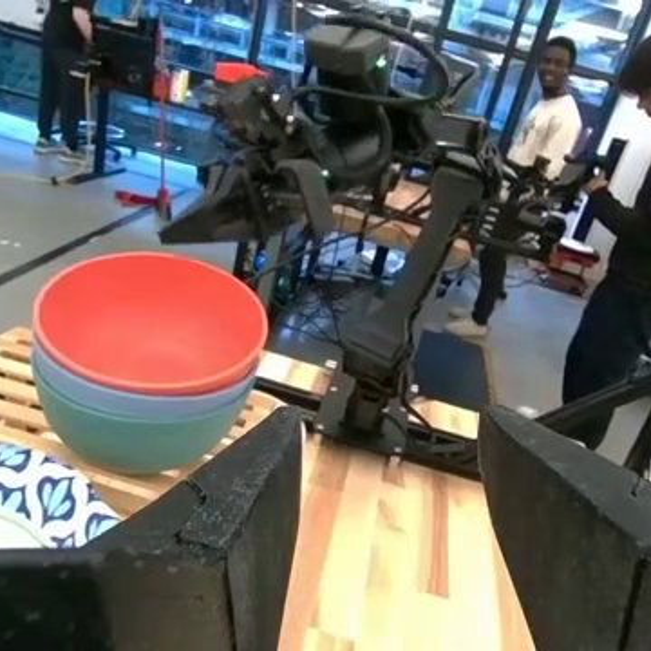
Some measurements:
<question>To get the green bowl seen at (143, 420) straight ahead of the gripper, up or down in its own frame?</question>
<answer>Down</answer>
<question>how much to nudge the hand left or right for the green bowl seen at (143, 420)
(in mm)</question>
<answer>Left: 128 mm</answer>
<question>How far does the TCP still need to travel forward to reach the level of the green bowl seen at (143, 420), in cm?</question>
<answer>21.6 cm</answer>
